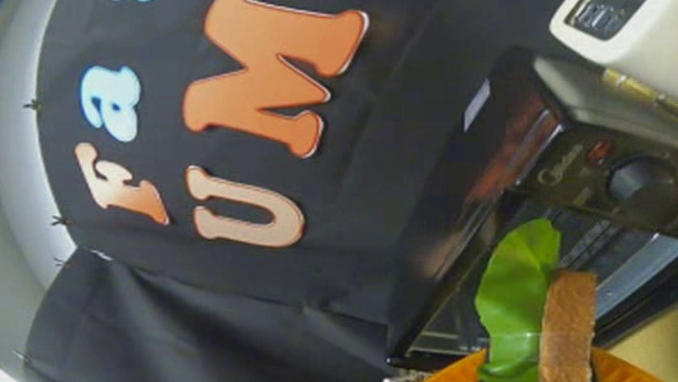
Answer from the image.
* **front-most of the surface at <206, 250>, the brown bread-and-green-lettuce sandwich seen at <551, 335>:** brown bread-and-green-lettuce sandwich seen at <551, 335>
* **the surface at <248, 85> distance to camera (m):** 0.687
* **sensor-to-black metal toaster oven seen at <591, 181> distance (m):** 0.168
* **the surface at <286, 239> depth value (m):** 0.956
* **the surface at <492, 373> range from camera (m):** 0.106
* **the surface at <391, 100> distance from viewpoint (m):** 0.667
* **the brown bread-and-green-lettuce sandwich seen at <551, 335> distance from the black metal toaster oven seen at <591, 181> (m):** 0.106
